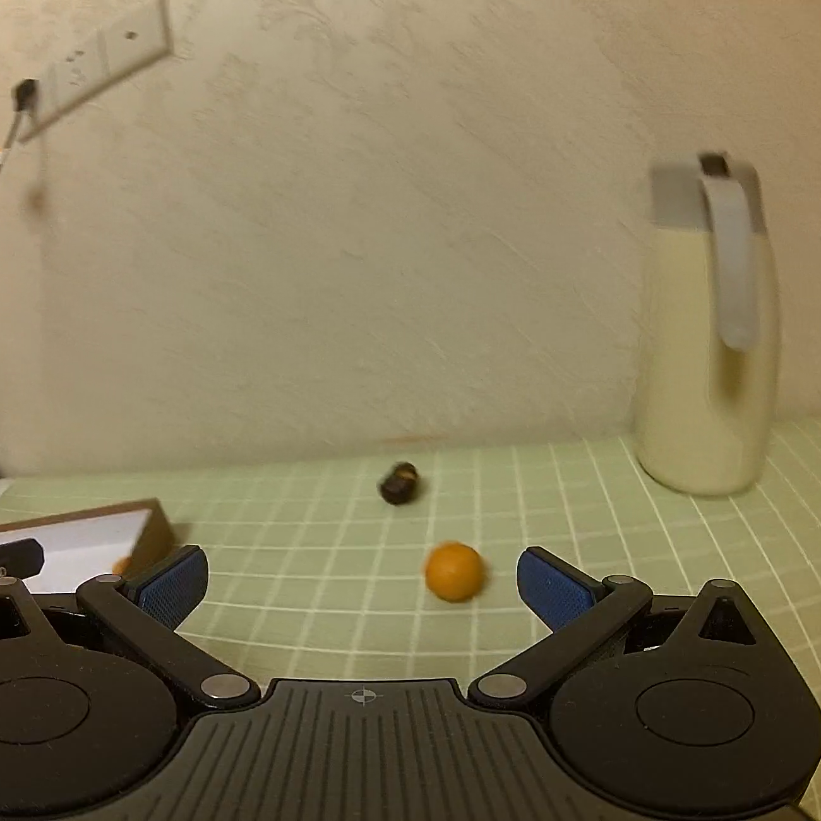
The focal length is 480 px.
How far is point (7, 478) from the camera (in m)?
0.692
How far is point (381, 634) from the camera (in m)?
0.290
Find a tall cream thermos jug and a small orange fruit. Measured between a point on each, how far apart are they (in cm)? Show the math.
Tall cream thermos jug: pixel (710, 329), depth ≈ 26.6 cm
Small orange fruit: pixel (453, 568), depth ≈ 29.2 cm
Gap in the image plane ≈ 24.8 cm
Depth gap = 29.2 − 26.6 = 2.6 cm
Straight-line distance = √(gap in the image plane² + depth gap²) = √(24.8² + 2.6²) = 24.9 cm
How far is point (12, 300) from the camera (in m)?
0.522
